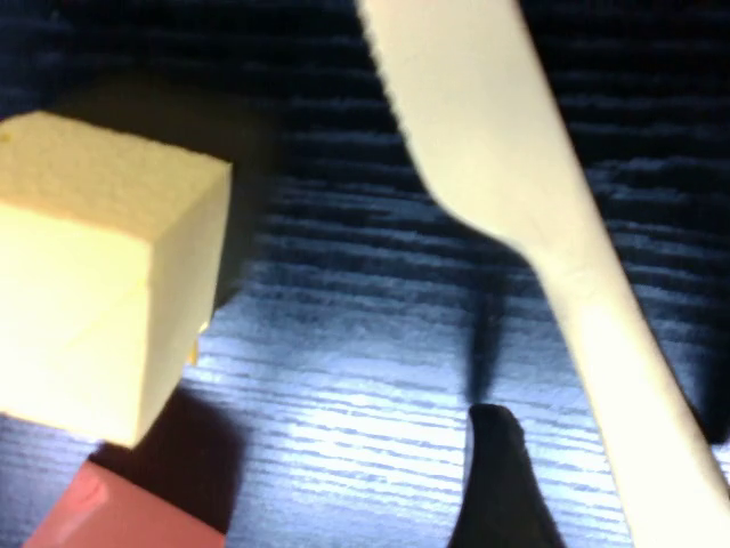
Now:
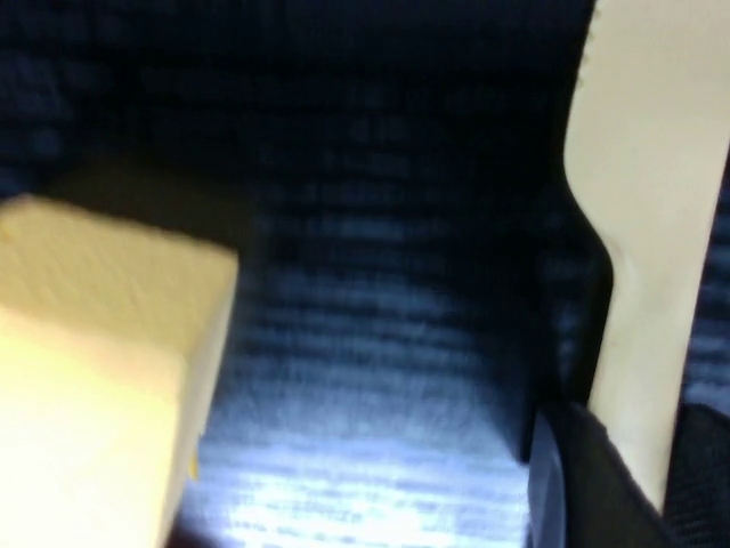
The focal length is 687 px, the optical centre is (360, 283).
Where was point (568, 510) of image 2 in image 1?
on the gripper
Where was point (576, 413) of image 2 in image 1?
on the gripper
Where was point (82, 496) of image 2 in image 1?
[73, 369]
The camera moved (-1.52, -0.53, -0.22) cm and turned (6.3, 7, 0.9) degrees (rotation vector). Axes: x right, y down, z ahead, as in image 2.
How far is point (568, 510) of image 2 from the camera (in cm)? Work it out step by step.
Same point in image 1: it moves with the camera, so can't triangulate
Depth by eye ≈ 8.2 cm
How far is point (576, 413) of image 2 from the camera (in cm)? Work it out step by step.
Same point in image 1: it moves with the camera, so can't triangulate
Depth by eye ≈ 10.6 cm
